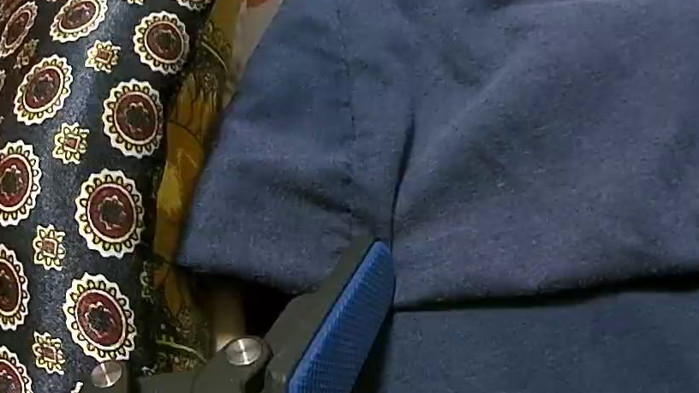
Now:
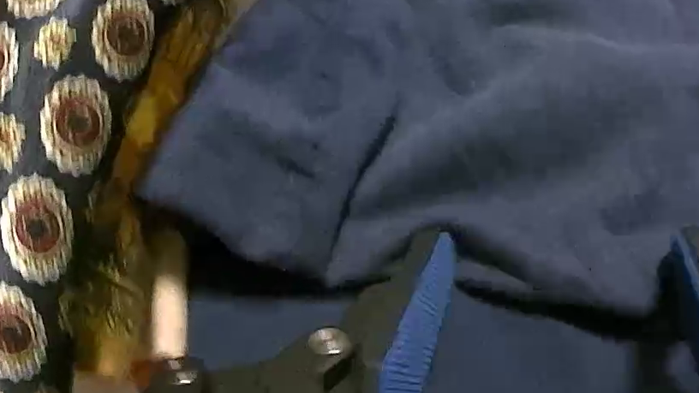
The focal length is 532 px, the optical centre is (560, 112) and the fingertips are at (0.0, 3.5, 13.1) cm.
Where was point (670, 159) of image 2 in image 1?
out of view
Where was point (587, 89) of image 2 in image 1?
[599, 51]
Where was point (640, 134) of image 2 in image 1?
[664, 82]
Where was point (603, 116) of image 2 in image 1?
[622, 73]
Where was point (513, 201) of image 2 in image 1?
[551, 180]
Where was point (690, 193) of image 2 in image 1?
out of view
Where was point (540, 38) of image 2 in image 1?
[541, 14]
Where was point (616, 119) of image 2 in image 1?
[636, 72]
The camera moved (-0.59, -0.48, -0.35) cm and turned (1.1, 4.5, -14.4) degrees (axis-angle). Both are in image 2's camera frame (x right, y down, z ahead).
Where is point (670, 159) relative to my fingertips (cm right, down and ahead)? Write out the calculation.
In image 1: out of view, so can't triangulate
Estimated depth ≈ 13.9 cm
Right of the camera = (x - centre x) × depth / focal length = (670 - 560) × 13.9 / 532 = 2.9 cm
Down from the camera = (y - centre y) × depth / focal length = (159 - 112) × 13.9 / 532 = 1.2 cm
From the fingertips = (right, down, depth) - fingertips = (2.9, 1.2, 13.9) - (0.0, 3.5, 13.1) = (2.9, -2.3, 0.8) cm
If I closed now, would that point be between the fingertips? no
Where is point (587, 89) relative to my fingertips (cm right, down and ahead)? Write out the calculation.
In image 1: (599, 51)
Lens distortion: small
Without the rotation = (599, 51) rotated by (-1.1, -4.5, 14.4) degrees = (570, 68)
Shift in y = 68 - 89 = -21 px
Pixels from centre = 68 - 112 = -44 px
Depth = (focal length × move down - pixels from centre × move ahead) / shift = (532 × (-0.48) - (-44) × (-0.35)) / (-21) = (-255.36 - 15.4) / (-21) = -270.76 / (-21) = 12.9 cm
Right of the camera = (x - centre x) × depth / focal length = (587 - 560) × 12.9 / 532 = 0.7 cm
Down from the camera = (y - centre y) × depth / focal length = (89 - 112) × 12.9 / 532 = -0.6 cm
From the fingertips = (right, down, depth) - fingertips = (0.7, -0.6, 12.9) - (0.0, 3.5, 13.1) = (0.7, -4.1, -0.2) cm
If I closed now, would that point be between the fingertips? no
